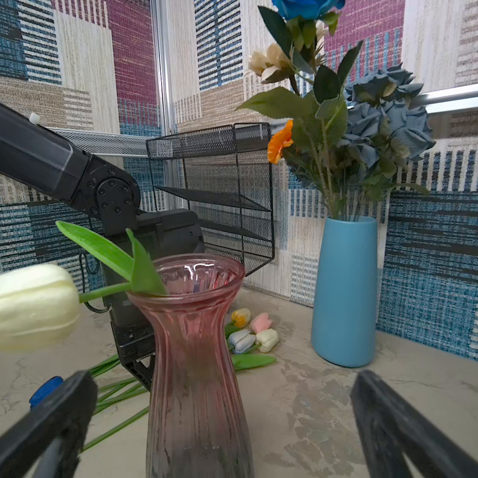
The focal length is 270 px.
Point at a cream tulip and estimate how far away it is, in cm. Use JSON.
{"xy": [22, 306], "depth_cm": 11.2}
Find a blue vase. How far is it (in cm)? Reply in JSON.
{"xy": [343, 334], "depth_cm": 41.1}
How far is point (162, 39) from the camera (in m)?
0.817
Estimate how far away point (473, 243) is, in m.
0.443
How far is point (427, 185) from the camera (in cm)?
47.0
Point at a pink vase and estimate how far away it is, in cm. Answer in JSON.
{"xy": [200, 445], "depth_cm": 21.2}
